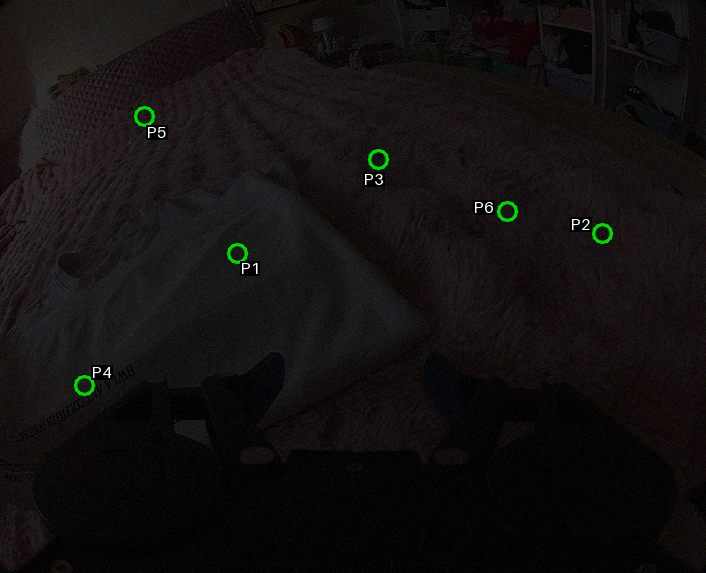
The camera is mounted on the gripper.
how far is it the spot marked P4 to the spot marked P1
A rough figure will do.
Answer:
165 mm
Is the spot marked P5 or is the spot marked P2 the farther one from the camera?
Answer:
the spot marked P5
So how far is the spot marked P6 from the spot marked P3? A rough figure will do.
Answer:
137 mm
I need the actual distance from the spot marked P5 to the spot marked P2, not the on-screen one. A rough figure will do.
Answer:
1723 mm
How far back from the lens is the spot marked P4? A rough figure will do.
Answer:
176 mm
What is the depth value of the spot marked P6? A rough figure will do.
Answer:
205 mm
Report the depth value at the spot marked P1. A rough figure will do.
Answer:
235 mm
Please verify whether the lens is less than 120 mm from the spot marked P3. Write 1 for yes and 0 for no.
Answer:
0
